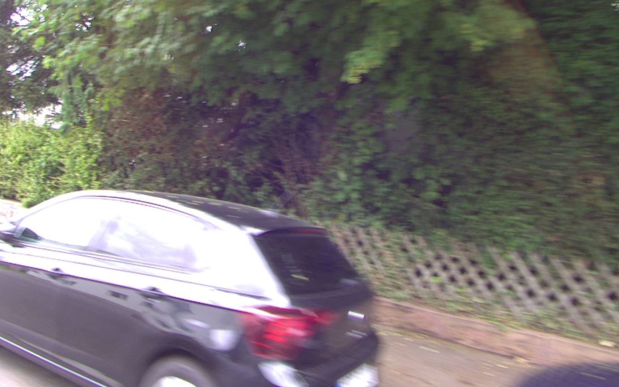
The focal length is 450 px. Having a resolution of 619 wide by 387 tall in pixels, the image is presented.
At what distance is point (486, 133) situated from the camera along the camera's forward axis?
203 inches

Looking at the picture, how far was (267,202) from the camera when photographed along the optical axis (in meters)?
6.62

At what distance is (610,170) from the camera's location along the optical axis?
4.78 meters

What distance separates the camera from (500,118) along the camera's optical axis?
5.24 meters

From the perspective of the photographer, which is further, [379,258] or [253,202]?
[253,202]

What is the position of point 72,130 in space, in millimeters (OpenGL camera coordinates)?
(-4390, 1118, -8025)

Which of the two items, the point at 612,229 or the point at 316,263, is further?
the point at 612,229

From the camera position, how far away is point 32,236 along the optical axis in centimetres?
882

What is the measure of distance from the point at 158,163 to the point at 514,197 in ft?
17.3

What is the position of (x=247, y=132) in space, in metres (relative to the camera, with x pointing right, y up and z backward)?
(-0.94, 0.88, -6.75)

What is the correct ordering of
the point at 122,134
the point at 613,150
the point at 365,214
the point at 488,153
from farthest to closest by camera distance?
1. the point at 122,134
2. the point at 365,214
3. the point at 488,153
4. the point at 613,150

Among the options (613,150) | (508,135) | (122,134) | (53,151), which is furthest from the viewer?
(53,151)

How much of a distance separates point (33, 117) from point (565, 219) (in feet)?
30.9

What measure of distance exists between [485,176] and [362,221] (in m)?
1.51

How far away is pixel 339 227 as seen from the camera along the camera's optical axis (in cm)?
600

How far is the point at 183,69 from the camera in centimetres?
516

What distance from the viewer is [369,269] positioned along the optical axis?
578 centimetres

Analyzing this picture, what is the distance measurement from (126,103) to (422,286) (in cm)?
555

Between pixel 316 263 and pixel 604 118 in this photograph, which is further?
pixel 604 118

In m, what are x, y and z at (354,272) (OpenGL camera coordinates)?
(0.55, -0.95, -5.76)

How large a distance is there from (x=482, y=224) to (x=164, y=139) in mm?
4901

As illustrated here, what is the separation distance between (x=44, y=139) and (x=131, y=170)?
2327 mm

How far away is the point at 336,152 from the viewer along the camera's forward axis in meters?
7.39
